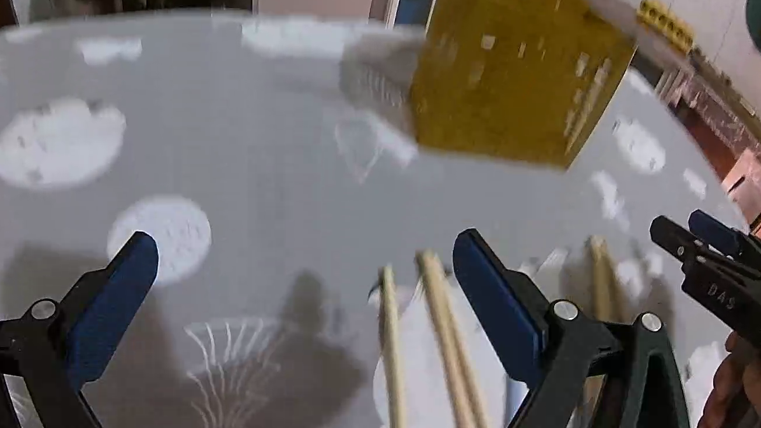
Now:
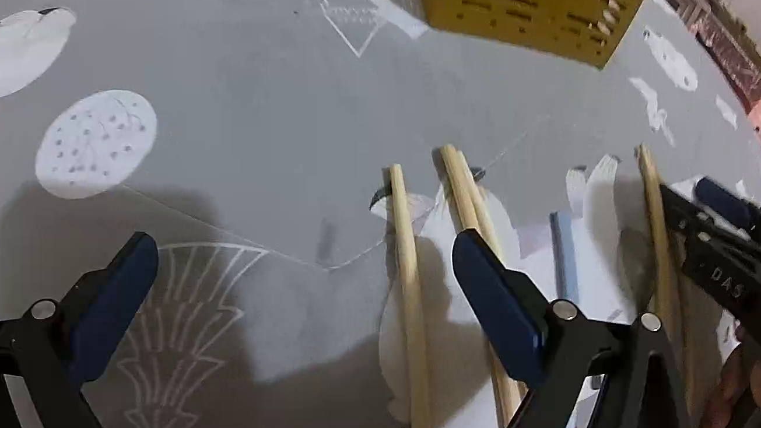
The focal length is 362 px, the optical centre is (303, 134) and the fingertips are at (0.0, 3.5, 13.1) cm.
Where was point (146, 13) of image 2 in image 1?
[190, 127]
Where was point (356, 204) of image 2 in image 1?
[357, 295]
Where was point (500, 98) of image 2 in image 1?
[472, 209]
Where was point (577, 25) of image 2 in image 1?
[544, 137]
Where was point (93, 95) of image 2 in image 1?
[153, 200]
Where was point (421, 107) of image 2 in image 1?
[408, 220]
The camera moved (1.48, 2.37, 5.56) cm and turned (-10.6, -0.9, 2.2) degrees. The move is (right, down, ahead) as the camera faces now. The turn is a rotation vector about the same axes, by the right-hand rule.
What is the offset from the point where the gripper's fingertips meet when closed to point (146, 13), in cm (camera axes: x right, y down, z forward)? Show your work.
In image 1: (190, 127)
Lens distortion: too large to triangulate
Estimated depth ≈ 19.2 cm
Right of the camera ≈ -9.3 cm
Down from the camera ≈ -7.2 cm
Offset = (right, down, depth) - fingertips = (-9.3, -7.2, 19.2) - (0.0, 3.5, 13.1) = (-9.3, -10.7, 6.1) cm
Between the fingers? no
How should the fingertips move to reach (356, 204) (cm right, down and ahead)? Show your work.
In image 1: (357, 295)
Lens distortion: too large to triangulate
Estimated depth ≈ 13.1 cm
Right of the camera = (x - centre x) · depth / focal length = (356 - 303) · 13.1 / 362 = 1.9 cm
Down from the camera = (y - centre y) · depth / focal length = (204 - 134) · 13.1 / 362 = 2.5 cm
Offset = (right, down, depth) - fingertips = (1.9, 2.5, 13.1) - (0.0, 3.5, 13.1) = (1.9, -1.0, 0.0) cm
Between the fingers? yes
